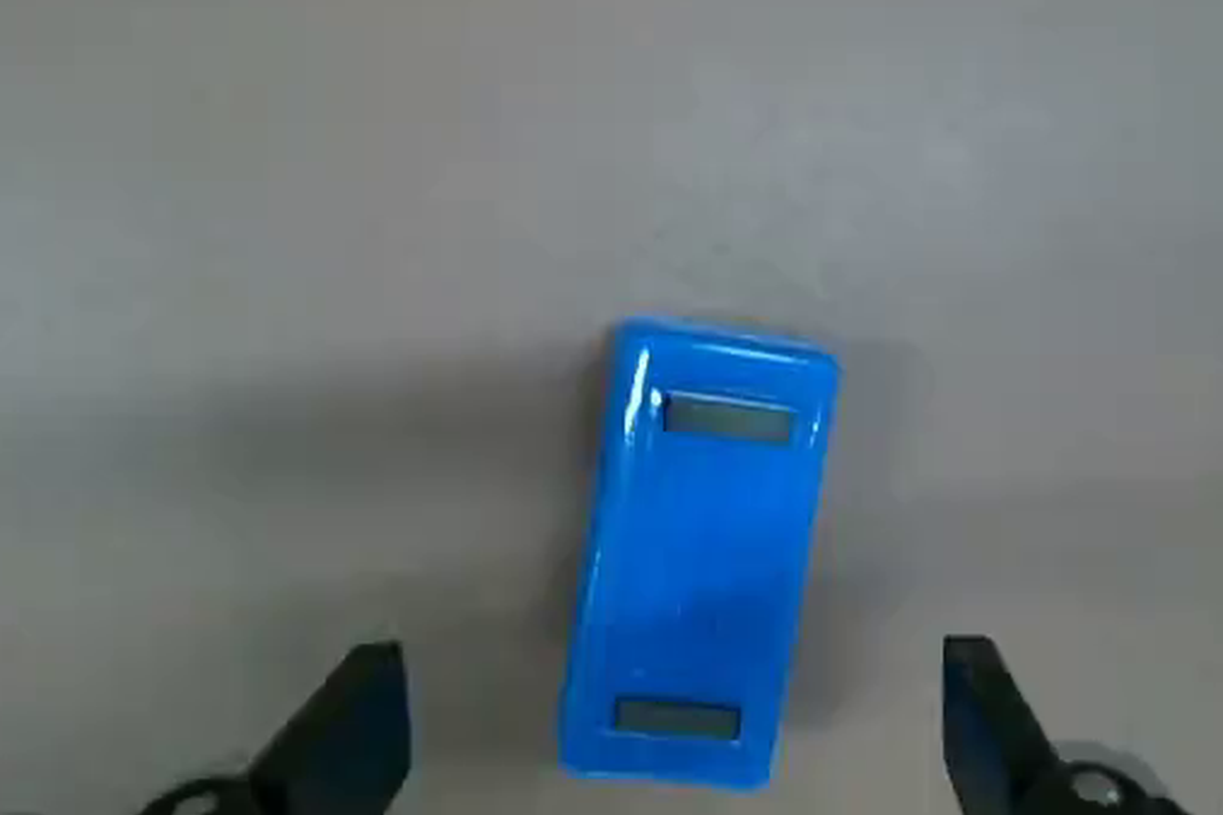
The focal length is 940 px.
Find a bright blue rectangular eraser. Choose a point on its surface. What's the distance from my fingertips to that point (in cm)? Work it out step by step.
Where the fingertips would meet: at (682, 647), depth ~ 15.6 cm
Bright blue rectangular eraser: at (717, 418), depth ~ 21.3 cm
Forward = object depth - fingertip depth = 21.3 - 15.6 = 5.7 cm
Right of the fingertips ~ 0.5 cm
Down from the fingertips ~ -3.2 cm
Straight-line distance = sqrt(forward**2 + right**2 + down**2) = sqrt(5.7**2 + 0.5**2 + (-3.2)**2) = 6.6 cm
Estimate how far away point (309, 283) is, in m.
0.242
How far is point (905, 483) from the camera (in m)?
0.255
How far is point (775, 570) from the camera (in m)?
0.216
